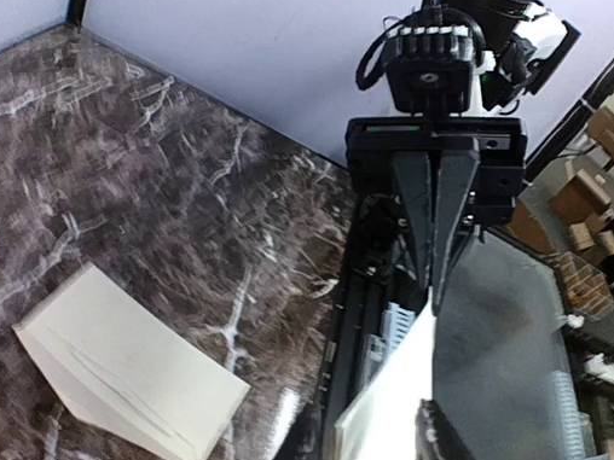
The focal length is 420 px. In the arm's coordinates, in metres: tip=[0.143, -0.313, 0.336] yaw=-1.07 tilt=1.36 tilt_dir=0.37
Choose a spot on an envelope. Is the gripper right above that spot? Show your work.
Envelope: pixel (133, 379)
Going straight down, the gripper lands: below the image
Error right in the image: about -0.074 m
Error up in the image: about 0.116 m
Image right, in the arm's axes = (cos(yaw), sin(yaw)) = (cos(-1.07), sin(-1.07)) = (0.480, -0.877)
Image up, in the arm's axes = (-sin(yaw), cos(yaw)) = (0.877, 0.480)
Move = error right * image right + error up * image up = -0.074 * (0.480, -0.877) + 0.116 * (0.877, 0.480) = (0.066, 0.121) m
Target = tip + move = (0.143, -0.313) + (0.066, 0.121) = (0.209, -0.192) m
Distance to move = sqrt(0.066^2 + 0.121^2) = 0.138 m
Lined up (within 0.02 m)? 0.138 >= 0.02, so no
